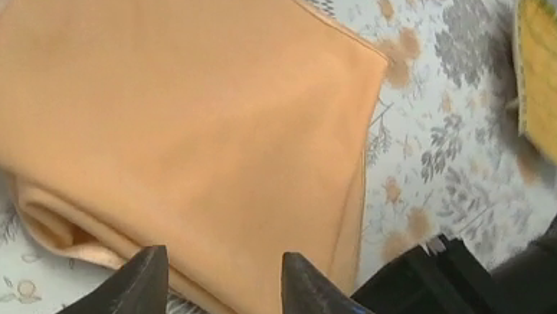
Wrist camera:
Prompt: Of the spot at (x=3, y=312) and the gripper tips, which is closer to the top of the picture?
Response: The gripper tips

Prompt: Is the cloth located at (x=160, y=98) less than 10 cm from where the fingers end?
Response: No

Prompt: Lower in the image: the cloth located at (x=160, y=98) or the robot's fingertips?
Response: The robot's fingertips

